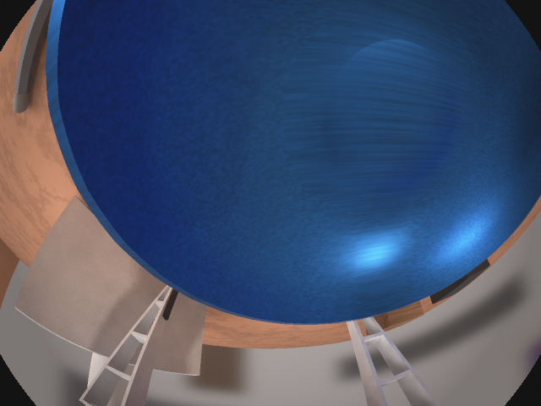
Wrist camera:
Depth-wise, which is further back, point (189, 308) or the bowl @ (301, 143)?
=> Point (189, 308) is the farther one.
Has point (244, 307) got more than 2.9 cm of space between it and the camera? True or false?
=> True
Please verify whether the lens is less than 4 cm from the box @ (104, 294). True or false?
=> False
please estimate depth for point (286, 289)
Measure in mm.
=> 71 mm, roughly.
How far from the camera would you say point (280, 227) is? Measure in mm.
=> About 70 mm from the camera.
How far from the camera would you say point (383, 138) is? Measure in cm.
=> Roughly 5.6 cm from the viewpoint.
